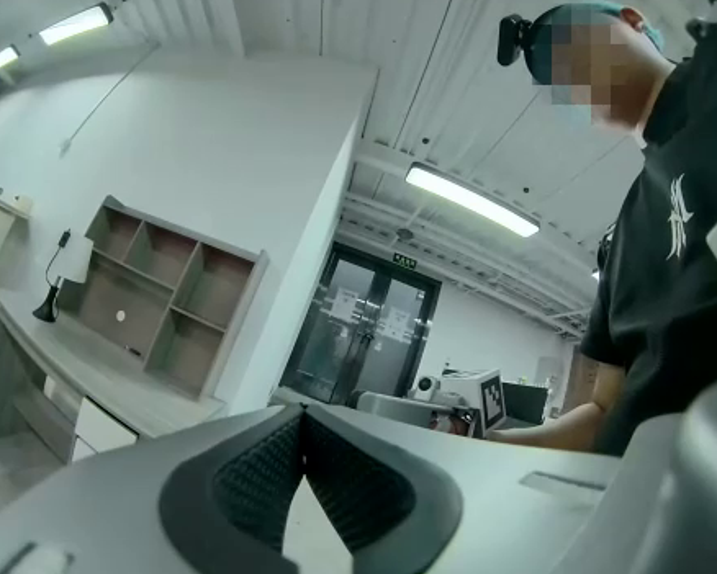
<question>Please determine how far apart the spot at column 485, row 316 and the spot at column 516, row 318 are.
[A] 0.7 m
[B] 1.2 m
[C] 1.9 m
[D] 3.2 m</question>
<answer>A</answer>
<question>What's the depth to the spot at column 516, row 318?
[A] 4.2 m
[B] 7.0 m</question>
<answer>A</answer>
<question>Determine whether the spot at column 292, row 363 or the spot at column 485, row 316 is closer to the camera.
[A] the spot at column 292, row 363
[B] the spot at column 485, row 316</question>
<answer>A</answer>
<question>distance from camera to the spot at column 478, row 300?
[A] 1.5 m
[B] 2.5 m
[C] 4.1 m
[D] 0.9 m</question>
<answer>C</answer>
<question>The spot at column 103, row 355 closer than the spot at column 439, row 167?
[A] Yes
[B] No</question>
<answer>A</answer>
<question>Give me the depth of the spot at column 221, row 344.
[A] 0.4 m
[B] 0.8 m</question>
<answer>B</answer>
